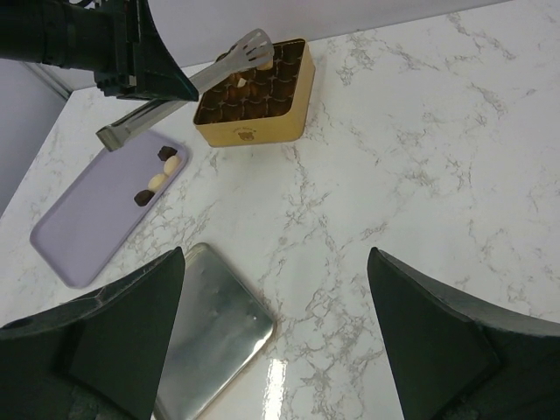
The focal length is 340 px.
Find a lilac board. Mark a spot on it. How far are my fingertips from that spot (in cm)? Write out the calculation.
Where the fingertips would meet: pixel (274, 258), depth ≈ 14.9 cm
Lilac board: pixel (82, 231), depth ≈ 62.2 cm
Forward = object depth - fingertip depth = 62.2 - 14.9 = 47.3 cm
Right of the fingertips ≈ -35.7 cm
Down from the fingertips ≈ 1.7 cm
Straight-line distance = sqrt(forward^2 + right^2 + down^2) = sqrt(47.3^2 + (-35.7)^2 + 1.7^2) = 59.3 cm
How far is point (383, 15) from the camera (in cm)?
61.4
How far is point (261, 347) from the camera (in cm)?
41.3
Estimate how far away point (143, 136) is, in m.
0.69
